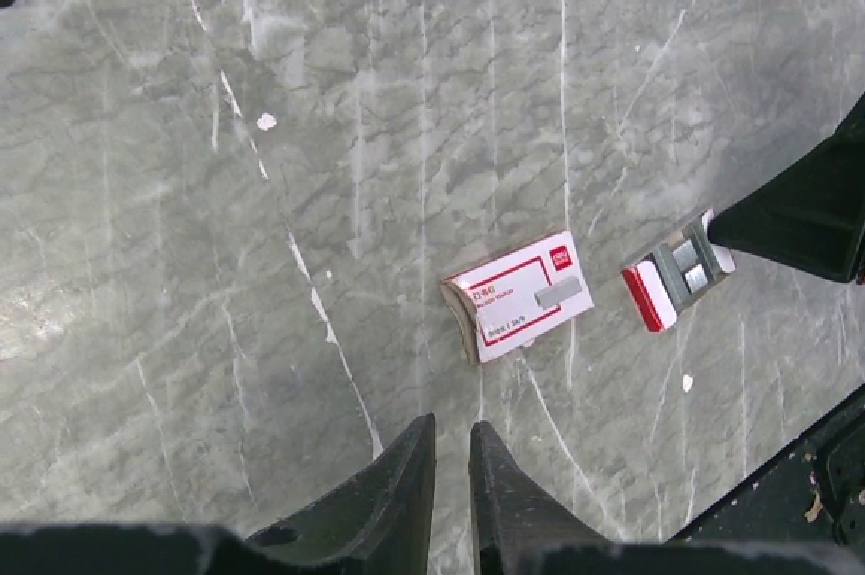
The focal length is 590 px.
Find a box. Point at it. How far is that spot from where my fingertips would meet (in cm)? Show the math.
Where the fingertips would meet: at (452, 430), depth ~ 14.9 cm
Box: at (512, 298), depth ~ 25.6 cm
Forward = object depth - fingertip depth = 25.6 - 14.9 = 10.7 cm
Right of the fingertips ~ 2.2 cm
Down from the fingertips ~ -4.5 cm
Straight-line distance = sqrt(forward**2 + right**2 + down**2) = sqrt(10.7**2 + 2.2**2 + (-4.5)**2) = 11.8 cm
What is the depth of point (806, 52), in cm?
37.8
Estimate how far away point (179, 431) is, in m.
0.205
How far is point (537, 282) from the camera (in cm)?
26.2
